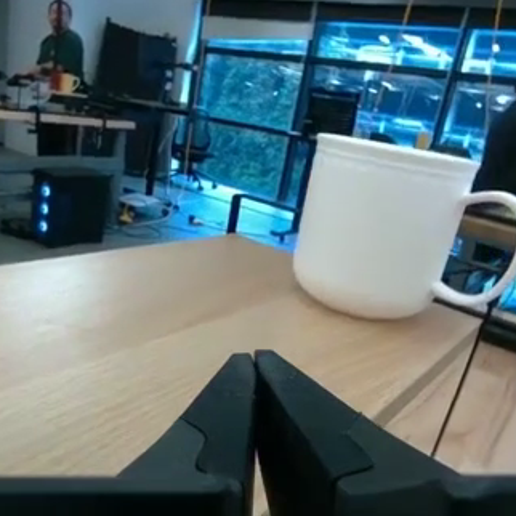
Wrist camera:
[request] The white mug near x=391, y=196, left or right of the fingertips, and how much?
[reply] 8.4 cm to the right
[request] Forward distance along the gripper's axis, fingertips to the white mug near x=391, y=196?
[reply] 16.3 cm
